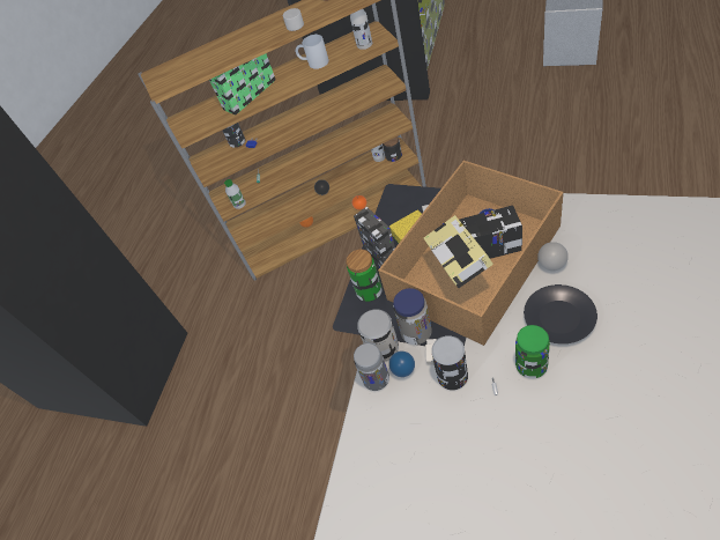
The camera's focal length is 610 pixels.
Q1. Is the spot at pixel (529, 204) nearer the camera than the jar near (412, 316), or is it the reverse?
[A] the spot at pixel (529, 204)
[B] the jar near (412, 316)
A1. B

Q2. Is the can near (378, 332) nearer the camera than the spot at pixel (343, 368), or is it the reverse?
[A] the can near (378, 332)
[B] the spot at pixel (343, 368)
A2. A

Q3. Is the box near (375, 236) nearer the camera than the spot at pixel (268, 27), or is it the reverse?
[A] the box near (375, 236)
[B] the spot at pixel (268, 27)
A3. A

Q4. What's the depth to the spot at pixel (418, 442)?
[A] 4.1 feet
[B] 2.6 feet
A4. A

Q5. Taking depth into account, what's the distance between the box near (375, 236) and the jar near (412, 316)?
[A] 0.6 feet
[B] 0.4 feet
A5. A

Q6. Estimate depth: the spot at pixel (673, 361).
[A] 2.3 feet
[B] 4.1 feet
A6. B

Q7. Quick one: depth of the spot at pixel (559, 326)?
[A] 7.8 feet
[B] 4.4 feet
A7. B

